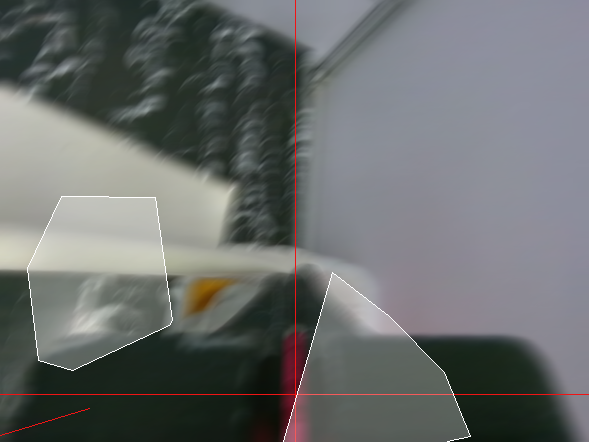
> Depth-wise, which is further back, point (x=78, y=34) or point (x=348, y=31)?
Point (x=348, y=31)
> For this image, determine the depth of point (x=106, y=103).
Approximately 48.2 cm
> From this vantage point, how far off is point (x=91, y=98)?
Approximately 47.4 cm
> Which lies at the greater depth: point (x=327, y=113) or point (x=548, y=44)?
Point (x=327, y=113)
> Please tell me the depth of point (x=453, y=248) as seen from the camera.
Approximately 39.8 cm
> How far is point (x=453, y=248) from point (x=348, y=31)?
Approximately 43.2 cm
